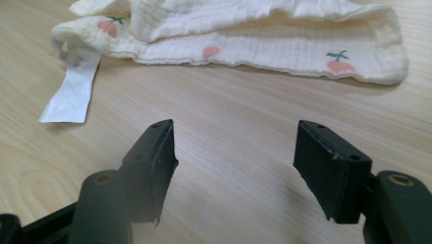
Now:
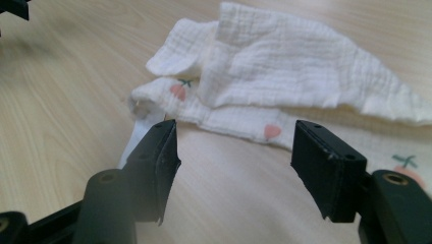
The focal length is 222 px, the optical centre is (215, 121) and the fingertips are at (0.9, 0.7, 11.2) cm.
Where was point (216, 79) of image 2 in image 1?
[148, 11]
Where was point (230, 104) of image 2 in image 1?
[168, 36]
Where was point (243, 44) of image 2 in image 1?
out of view
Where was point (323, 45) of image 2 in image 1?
out of view
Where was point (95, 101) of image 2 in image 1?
[18, 59]
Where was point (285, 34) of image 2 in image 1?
out of view
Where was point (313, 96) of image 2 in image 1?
[246, 9]
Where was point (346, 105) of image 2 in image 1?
[277, 9]
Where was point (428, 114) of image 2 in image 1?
[352, 8]
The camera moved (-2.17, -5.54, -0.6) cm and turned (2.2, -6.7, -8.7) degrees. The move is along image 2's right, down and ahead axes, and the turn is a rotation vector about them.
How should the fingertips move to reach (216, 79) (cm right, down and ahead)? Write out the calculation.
Match in image 1: (148, 11)
Lens distortion: small
With the camera's turn undone = (148, 11) rotated by (-2.2, 6.7, 8.7) degrees = (192, 17)
Disparity in y = 17 − 79 = -62 px
Pixels from centre = 17 − 121 = -104 px
Depth = (focal length × move down − pixels from centre × move ahead) ÷ disparity = (222 × (-5.54) − (-104) × (-0.6)) ÷ (-62) = (-1229.88 − 62.4) ÷ (-62) = -1292.28 ÷ (-62) = 20.8 cm
Right of the camera = (x − centre x) × depth ÷ focal length = (216 − 215) × 20.8 ÷ 222 = 0.1 cm
Down from the camera = (y − centre y) × depth ÷ focal length = (79 − 121) × 20.8 ÷ 222 = -3.9 cm
From the fingertips = (right, down, depth) − fingertips = (0.1, -3.9, 20.8) − (0.9, 0.7, 11.2) = (-0.8, -4.6, 9.6) cm
Is that point where the fingertips would close? no
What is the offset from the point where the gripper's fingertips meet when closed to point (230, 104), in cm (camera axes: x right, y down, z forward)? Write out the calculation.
Match in image 1: (168, 36)
Lens distortion: small
With the camera's turn undone = (168, 36) rotated by (-2.2, 6.7, 8.7) degrees = (207, 43)
Disparity in y = 43 − 104 = -61 px
Pixels from centre = 43 − 121 = -78 px
Depth = (focal length × move down − pixels from centre × move ahead) ÷ disparity = (222 × (-5.54) − (-78) × (-0.6)) ÷ (-61) = (-1229.88 − 46.8) ÷ (-61) = -1276.68 ÷ (-61) = 20.9 cm
Right of the camera = (x − centre x) × depth ÷ focal length = (230 − 215) × 20.9 ÷ 222 = 1.4 cm
Down from the camera = (y − centre y) × depth ÷ focal length = (104 − 121) × 20.9 ÷ 222 = -1.6 cm
From the fingertips = (right, down, depth) − fingertips = (1.4, -1.6, 20.9) − (0.9, 0.7, 11.2) = (0.5, -2.3, 9.7) cm
Is that point where the fingertips would close? no
